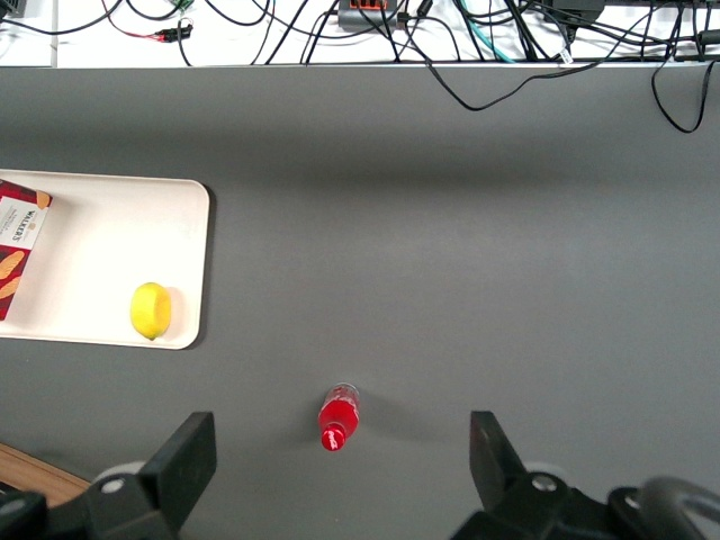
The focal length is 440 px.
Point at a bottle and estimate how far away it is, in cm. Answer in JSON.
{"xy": [339, 416], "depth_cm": 54.5}
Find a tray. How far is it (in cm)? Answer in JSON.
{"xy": [116, 233], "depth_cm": 69.9}
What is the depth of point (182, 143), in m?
0.710
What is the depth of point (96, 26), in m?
0.788
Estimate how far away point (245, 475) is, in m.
0.666
